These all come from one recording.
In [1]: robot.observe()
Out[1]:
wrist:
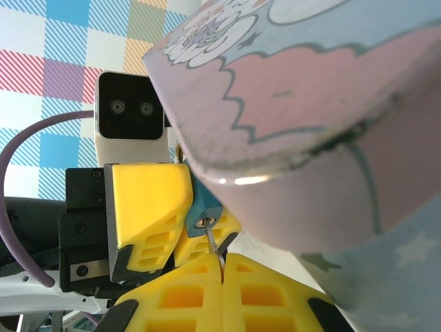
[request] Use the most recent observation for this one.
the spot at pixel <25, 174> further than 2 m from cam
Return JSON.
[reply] {"estimate": false}
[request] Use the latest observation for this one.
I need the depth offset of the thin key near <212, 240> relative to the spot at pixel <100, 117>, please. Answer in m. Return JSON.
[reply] {"estimate_m": -0.054}
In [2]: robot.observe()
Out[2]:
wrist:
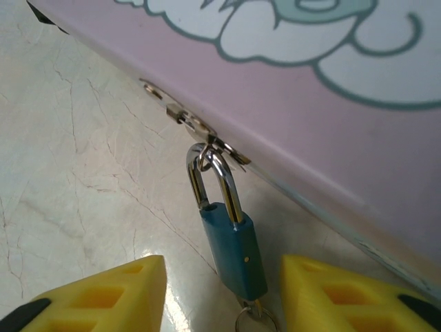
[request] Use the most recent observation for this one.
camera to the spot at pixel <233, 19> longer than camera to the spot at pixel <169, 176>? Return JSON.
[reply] {"estimate": false}
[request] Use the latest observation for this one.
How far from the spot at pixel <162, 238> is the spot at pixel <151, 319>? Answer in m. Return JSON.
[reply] {"estimate_m": 0.052}
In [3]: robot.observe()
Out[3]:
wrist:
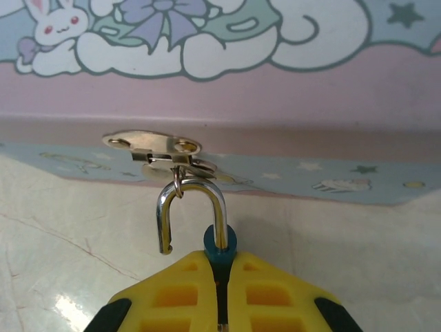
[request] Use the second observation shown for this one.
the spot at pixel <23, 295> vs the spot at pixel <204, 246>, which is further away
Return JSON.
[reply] {"estimate": "spot at pixel <23, 295>"}
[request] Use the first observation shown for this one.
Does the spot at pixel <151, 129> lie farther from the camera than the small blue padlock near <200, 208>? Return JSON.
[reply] {"estimate": true}
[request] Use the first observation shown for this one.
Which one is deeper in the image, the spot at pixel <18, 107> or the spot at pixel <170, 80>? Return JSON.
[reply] {"estimate": "spot at pixel <18, 107>"}
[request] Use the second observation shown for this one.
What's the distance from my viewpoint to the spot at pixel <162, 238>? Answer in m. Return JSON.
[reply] {"estimate_m": 0.122}
